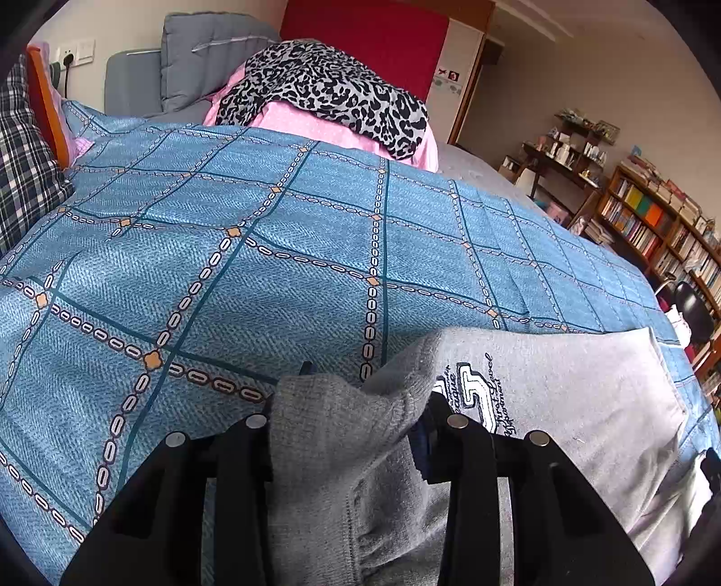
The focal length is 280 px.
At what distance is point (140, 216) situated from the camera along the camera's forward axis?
20.7 centimetres

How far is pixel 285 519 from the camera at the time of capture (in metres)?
0.069

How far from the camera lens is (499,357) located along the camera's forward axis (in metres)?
0.199

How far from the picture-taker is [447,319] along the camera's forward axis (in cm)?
22.8

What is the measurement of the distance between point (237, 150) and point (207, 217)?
0.621 ft

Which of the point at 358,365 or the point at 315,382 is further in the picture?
the point at 358,365

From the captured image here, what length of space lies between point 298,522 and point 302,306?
0.143 metres

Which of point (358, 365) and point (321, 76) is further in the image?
point (321, 76)

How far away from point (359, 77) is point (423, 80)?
262.5 cm

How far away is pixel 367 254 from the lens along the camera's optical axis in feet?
0.879

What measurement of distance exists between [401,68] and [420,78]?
25.3cm

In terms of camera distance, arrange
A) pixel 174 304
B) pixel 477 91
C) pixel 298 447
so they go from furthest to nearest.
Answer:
pixel 477 91, pixel 174 304, pixel 298 447

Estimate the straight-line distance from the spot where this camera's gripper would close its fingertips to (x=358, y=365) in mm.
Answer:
43

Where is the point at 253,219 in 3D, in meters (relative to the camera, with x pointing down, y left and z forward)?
(-0.073, 0.099, 0.244)

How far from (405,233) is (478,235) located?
139 millimetres

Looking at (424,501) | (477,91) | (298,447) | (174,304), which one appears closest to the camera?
(298,447)

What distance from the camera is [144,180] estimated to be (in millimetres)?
260

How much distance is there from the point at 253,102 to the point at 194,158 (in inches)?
25.44

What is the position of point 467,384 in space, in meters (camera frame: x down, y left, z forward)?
(0.060, -0.076, 0.173)

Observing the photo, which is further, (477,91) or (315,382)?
(477,91)

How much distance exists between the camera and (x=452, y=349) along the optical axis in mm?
188

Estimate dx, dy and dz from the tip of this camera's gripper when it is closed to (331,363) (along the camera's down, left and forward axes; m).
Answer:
(0.007, 0.016, 0.037)

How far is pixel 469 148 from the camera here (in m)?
4.157

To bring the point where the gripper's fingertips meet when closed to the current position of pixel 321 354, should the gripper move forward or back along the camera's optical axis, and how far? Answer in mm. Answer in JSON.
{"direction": "forward", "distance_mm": 40}

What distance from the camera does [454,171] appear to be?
1.437 m

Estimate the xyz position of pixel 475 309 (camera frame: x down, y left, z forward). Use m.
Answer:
(0.012, -0.115, 0.253)

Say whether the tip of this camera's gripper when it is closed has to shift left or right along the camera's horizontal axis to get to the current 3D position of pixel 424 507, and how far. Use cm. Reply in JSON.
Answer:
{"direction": "right", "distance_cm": 3.4}
